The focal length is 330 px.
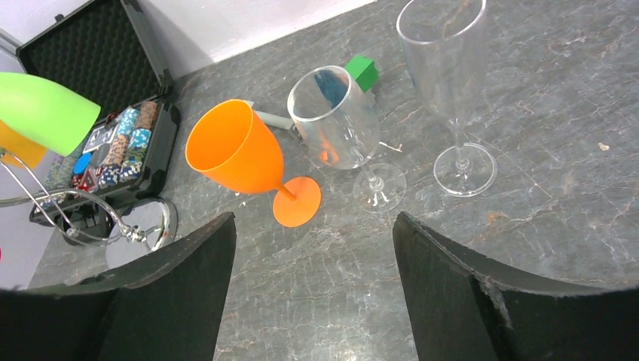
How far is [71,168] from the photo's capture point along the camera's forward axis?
668mm

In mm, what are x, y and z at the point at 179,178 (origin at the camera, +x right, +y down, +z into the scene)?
(-250, -5, 589)

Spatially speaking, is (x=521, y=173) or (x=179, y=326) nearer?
(x=179, y=326)

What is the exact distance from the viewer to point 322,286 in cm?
37.8

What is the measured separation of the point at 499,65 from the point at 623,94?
0.129 m

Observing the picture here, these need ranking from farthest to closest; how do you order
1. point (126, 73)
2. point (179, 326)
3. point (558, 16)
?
point (126, 73), point (558, 16), point (179, 326)

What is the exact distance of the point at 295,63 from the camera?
597 millimetres

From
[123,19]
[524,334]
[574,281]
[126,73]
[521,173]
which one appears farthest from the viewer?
[126,73]

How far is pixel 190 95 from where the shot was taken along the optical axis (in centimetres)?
70.9

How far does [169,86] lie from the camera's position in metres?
0.660

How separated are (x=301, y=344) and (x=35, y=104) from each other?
41.7cm

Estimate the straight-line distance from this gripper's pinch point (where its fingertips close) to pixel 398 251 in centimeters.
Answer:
4.0

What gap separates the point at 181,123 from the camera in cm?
67.1

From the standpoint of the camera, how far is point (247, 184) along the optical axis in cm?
33.1

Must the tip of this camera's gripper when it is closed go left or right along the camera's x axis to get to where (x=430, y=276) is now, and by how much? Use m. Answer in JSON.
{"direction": "right", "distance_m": 0.036}

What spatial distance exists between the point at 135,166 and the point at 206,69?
0.951ft

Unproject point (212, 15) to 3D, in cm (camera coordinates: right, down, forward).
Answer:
(-21.5, -34.1, 66.3)

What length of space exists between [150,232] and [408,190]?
0.411 metres

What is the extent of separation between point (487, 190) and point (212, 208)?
1.276 feet

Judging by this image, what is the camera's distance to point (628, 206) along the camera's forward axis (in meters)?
0.288

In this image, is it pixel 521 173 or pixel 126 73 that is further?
pixel 126 73

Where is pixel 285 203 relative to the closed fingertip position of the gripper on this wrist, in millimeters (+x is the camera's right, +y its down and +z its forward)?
(-43, 14, 303)

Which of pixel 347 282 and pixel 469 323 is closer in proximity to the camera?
pixel 469 323

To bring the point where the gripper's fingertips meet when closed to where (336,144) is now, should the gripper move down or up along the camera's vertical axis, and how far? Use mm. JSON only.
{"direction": "up", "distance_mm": 48}

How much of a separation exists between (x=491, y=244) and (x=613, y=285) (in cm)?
9.3

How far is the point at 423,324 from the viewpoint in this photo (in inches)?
4.24

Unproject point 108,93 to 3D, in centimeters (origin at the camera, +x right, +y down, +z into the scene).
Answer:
(-45.1, -19.0, 69.7)
